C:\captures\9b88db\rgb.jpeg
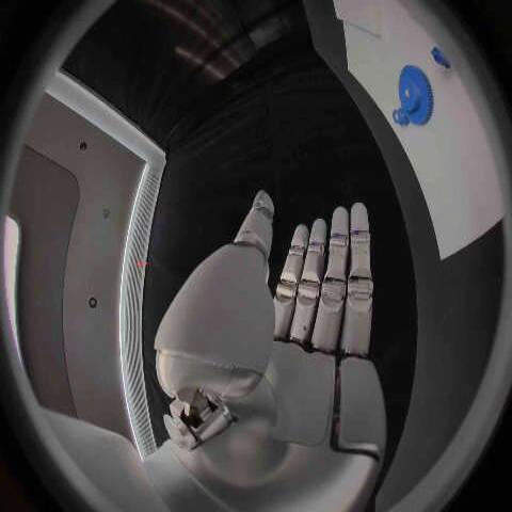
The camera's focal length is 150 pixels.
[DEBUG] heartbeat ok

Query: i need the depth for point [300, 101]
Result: approximately 69.3 cm
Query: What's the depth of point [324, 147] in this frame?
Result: approximately 59.3 cm
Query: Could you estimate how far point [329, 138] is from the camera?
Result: approximately 58.6 cm
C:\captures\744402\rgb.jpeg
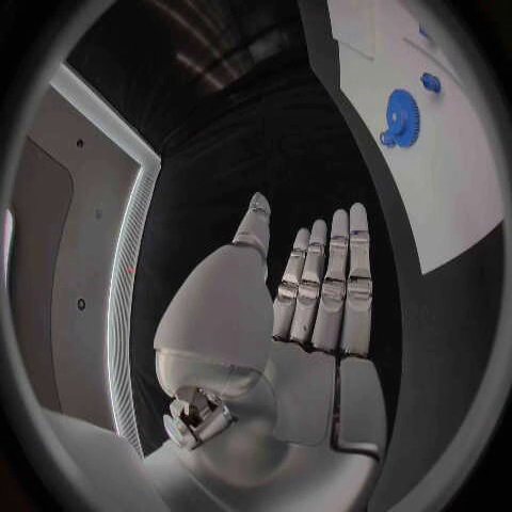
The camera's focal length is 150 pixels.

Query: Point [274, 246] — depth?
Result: approximately 63.5 cm
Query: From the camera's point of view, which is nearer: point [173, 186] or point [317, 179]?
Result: point [317, 179]
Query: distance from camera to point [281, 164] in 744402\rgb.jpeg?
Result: approximately 71.9 cm
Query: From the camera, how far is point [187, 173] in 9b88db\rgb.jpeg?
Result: approximately 104.4 cm
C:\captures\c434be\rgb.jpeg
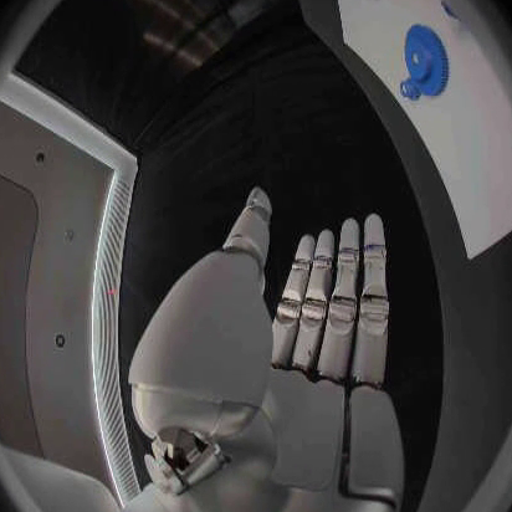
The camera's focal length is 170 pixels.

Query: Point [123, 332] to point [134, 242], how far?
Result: approximately 55.7 cm
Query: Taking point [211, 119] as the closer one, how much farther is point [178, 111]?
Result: approximately 14.2 cm
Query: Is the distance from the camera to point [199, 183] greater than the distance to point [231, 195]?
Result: yes
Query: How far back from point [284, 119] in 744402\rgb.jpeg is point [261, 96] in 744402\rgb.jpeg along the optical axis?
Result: approximately 13.8 cm
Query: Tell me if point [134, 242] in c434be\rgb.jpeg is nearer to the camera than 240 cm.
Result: yes
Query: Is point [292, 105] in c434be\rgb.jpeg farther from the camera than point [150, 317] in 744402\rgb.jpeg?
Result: no
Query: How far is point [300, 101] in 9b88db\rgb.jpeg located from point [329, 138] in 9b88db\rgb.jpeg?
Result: approximately 34.4 cm
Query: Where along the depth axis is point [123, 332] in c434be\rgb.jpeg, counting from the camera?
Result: approximately 98.3 cm
